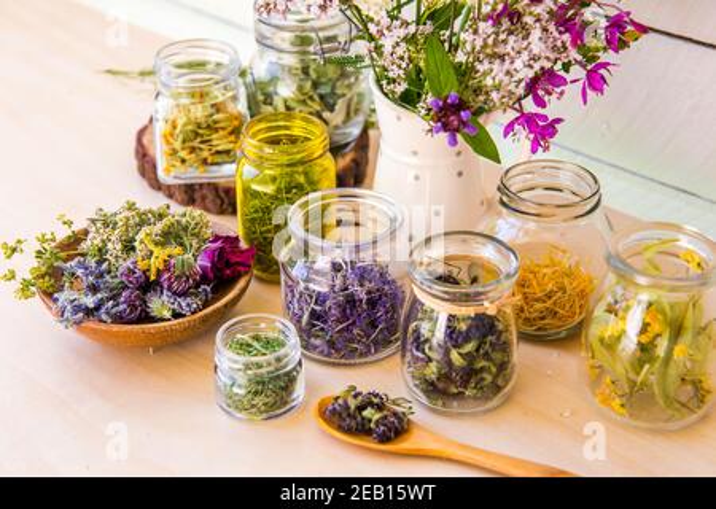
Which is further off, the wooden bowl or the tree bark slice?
tree bark slice
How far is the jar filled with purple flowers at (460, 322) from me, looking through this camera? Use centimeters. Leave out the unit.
97.6
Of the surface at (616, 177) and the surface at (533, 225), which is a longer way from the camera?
surface at (616, 177)
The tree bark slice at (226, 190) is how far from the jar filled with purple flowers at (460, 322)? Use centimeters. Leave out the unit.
27.3
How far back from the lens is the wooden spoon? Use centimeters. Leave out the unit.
96.8
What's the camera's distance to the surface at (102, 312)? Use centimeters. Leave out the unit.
101.9
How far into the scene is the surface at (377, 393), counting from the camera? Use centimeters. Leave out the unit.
99.9
